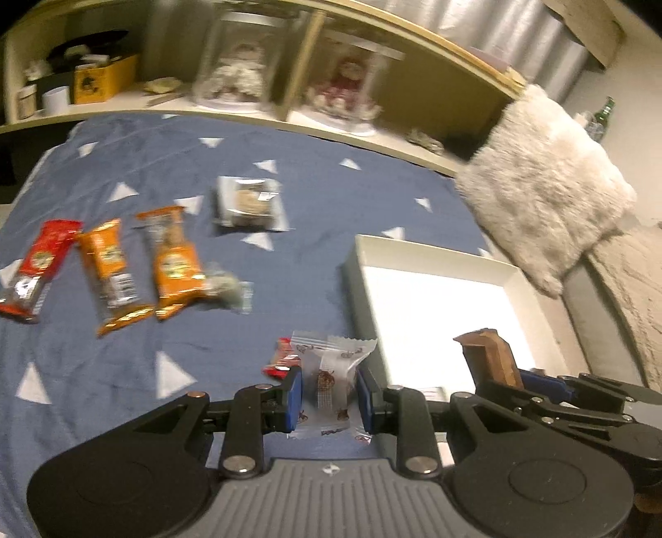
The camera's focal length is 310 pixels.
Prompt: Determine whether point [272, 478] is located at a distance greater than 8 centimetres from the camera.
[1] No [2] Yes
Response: 1

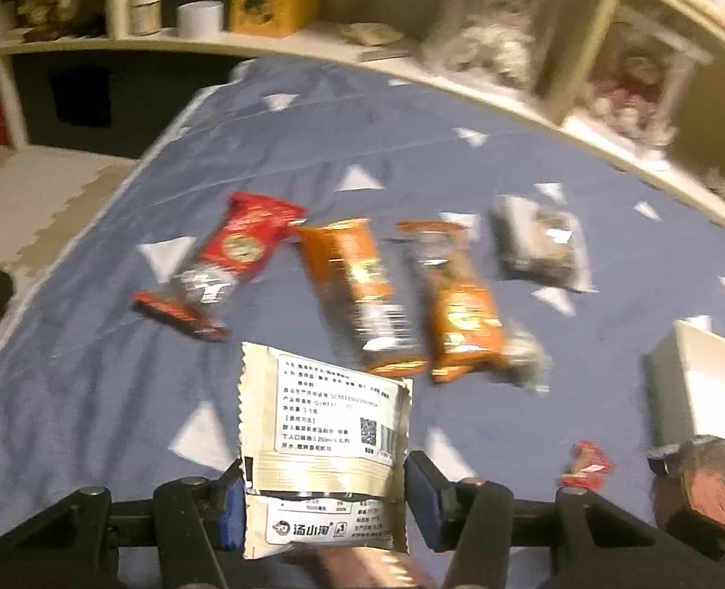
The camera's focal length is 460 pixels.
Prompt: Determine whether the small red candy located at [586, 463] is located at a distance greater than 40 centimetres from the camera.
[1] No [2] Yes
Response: 1

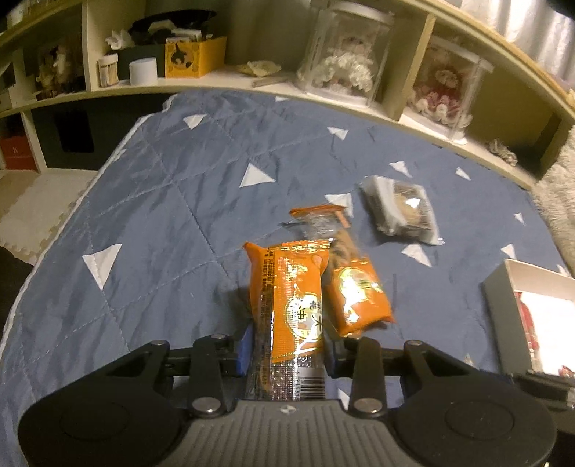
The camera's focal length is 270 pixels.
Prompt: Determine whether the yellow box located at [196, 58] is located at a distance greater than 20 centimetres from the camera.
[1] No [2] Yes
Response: 2

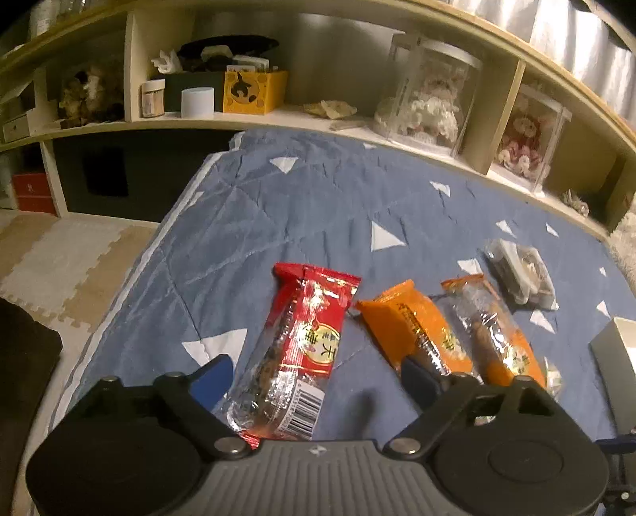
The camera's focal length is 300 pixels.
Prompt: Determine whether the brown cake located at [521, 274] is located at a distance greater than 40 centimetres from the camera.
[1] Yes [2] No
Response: 2

